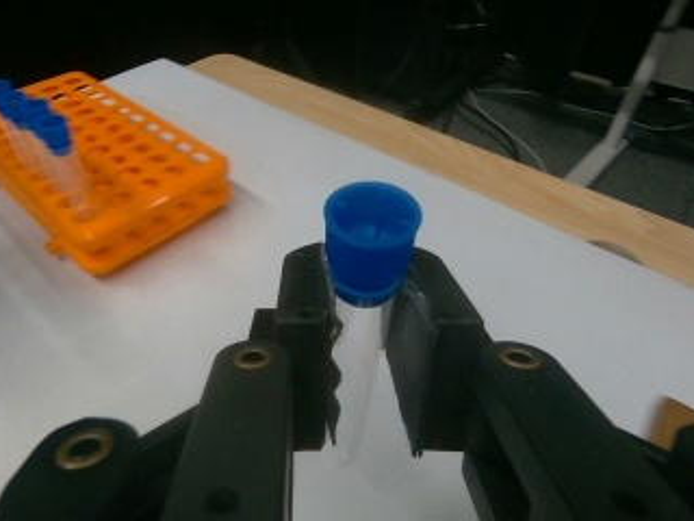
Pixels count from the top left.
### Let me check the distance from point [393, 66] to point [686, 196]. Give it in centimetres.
My estimate is 94.8 centimetres.

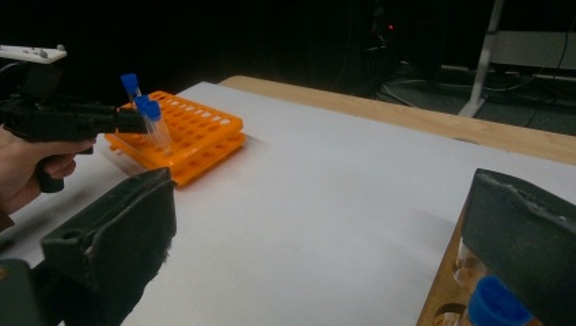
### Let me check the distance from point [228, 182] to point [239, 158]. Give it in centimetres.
My estimate is 5.2 centimetres.

